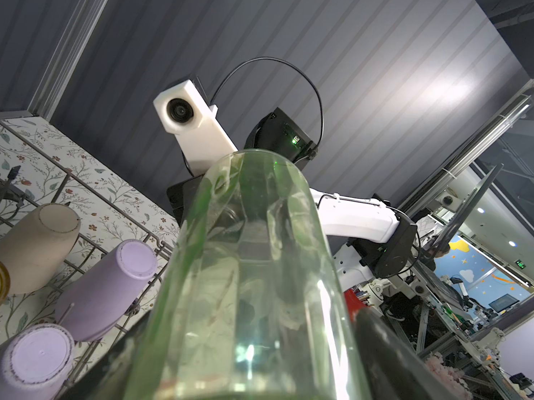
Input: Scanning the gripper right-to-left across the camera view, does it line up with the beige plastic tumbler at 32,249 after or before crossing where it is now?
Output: After.
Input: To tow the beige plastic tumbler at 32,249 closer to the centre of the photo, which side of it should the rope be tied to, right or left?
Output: Right.
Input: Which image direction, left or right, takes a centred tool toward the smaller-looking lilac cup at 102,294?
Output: Left.
